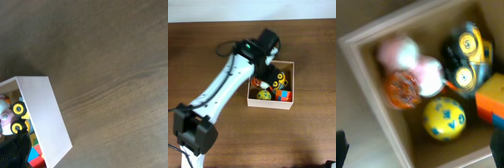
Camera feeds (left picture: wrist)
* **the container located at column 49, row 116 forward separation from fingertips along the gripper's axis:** 7.4 in
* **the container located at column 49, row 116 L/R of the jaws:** Left
